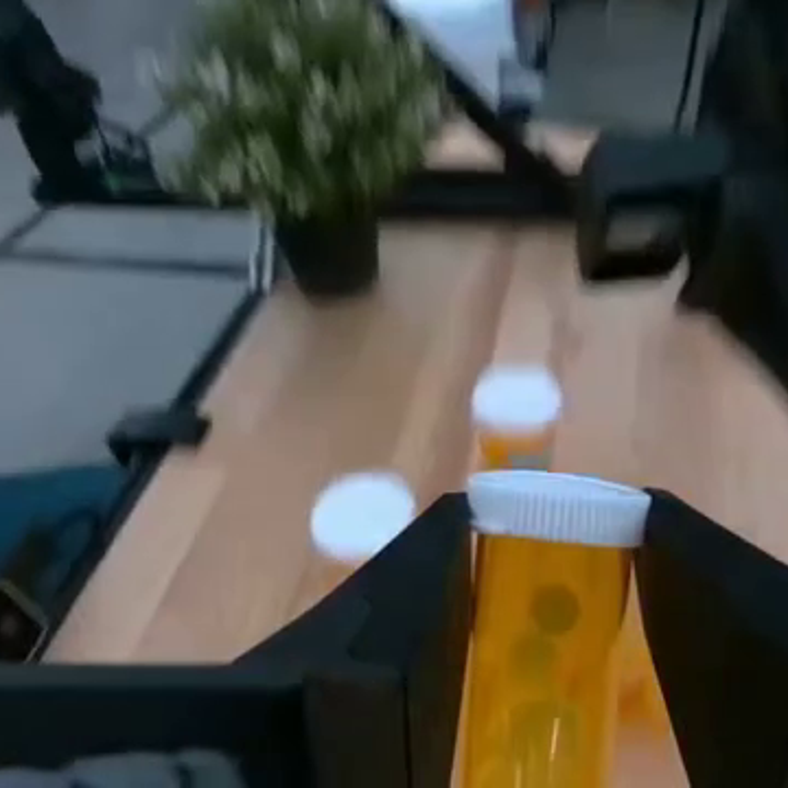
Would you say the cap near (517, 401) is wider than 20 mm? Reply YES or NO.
YES.

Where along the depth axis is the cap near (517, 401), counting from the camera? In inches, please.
14 in.

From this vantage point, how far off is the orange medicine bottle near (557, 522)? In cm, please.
9 cm.

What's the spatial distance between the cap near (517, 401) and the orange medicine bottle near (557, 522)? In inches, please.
10 in.

